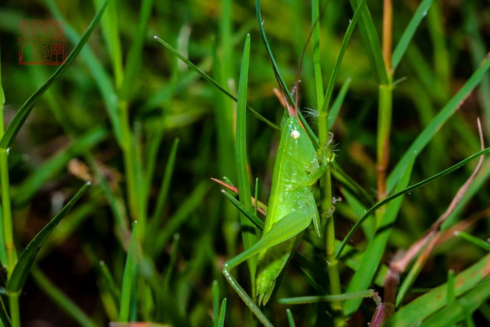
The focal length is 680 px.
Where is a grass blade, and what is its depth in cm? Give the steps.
Location: (241, 156)
Edge pixels: (247, 34), (251, 283)
Size in the image = √((251 − 247)² + (283 − 34)²) = 249 px
Actual size ≈ 3.0 cm
Depth = focal length × actual size ÷ size in the image = 680 × 3.0 ÷ 249 = 8.2 cm
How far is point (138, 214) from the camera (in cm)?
11.7
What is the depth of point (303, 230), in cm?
8.8
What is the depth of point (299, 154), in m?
0.095
